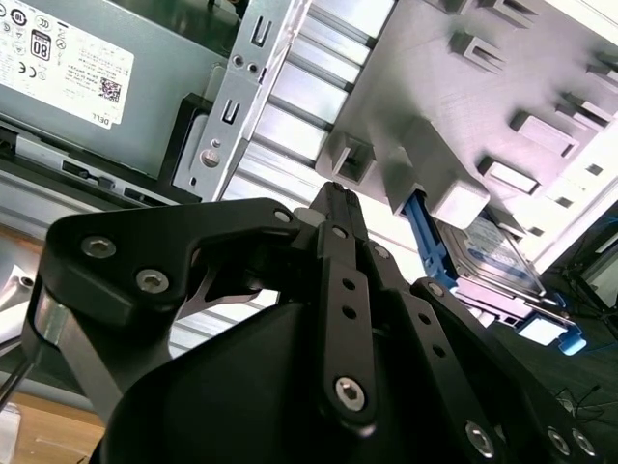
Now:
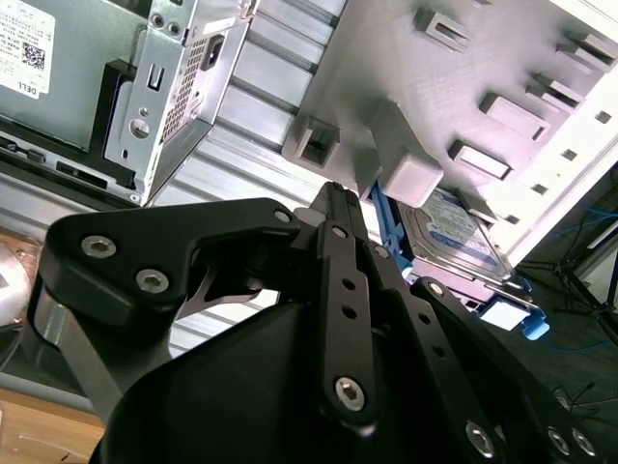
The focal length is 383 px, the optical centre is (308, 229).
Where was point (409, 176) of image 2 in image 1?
[458, 200]
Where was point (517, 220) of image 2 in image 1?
[541, 232]
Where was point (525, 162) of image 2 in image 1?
[552, 178]
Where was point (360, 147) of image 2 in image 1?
[392, 162]
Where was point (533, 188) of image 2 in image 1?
[557, 201]
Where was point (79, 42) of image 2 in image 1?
[155, 76]
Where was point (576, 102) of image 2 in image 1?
[607, 122]
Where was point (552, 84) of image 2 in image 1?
[584, 104]
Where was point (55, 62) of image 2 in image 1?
[130, 95]
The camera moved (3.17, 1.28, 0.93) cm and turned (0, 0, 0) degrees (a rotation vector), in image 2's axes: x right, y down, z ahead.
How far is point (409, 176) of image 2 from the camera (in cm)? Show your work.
Match in image 1: (458, 200)
Lens distortion: small
With the camera's turn undone = (458, 200) rotated by (0, 0, 0) degrees = (458, 200)
Disparity in x = 458 - 409 = 49 px
Pixels from centre = 458 - 308 = 150 px
Depth = (focal length * move right - pixels from centre * move ahead) / disparity = (383 * 3.17 - 150 * 0.93) / 49 = (1214.11 - 139.5) / 49 = 1074.61 / 49 = 21.9 cm
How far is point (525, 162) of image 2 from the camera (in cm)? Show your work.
Match in image 1: (552, 178)
Lens distortion: small
With the camera's turn undone = (552, 178) rotated by (0, 0, 0) degrees = (552, 178)
Disparity in x = 552 - 525 = 27 px
Pixels from centre = 552 - 308 = 244 px
Depth = (focal length * move right - pixels from centre * move ahead) / disparity = (383 * 3.17 - 244 * 0.93) / 27 = (1214.11 - 226.92) / 27 = 987.19 / 27 = 36.6 cm
